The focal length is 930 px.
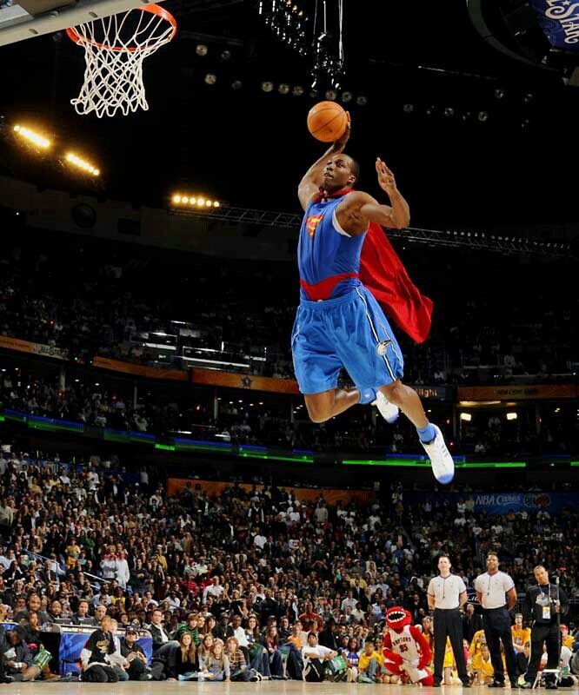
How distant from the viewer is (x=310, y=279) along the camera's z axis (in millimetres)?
7949

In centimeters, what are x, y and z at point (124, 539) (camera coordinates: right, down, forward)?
(-408, 477, 2312)

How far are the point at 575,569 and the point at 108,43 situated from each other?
74.5 feet

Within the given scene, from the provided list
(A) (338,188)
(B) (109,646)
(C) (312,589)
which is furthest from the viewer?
(C) (312,589)

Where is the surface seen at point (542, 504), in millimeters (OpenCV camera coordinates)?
(9275, 5763, 34312)

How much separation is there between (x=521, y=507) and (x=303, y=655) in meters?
18.7

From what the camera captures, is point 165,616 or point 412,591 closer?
point 165,616

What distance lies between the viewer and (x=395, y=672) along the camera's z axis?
14.4 meters

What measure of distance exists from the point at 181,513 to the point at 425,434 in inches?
797

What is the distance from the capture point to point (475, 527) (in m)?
31.5

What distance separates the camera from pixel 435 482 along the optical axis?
36.5m

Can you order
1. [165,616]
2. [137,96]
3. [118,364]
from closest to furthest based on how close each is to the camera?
1. [137,96]
2. [165,616]
3. [118,364]

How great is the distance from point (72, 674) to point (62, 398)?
1697 cm

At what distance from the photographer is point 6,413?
91.5 ft

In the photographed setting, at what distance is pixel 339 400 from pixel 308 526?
73.9ft

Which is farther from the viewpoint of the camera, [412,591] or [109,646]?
[412,591]

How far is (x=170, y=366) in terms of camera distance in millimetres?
34406

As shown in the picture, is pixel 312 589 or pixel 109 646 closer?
pixel 109 646

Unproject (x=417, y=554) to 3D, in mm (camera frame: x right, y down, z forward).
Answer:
(4068, 6578, 29641)

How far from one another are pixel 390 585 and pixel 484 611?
14514mm

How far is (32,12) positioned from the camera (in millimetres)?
6133

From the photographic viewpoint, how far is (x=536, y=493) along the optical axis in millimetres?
34531

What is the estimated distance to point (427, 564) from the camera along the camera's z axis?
94.8 feet
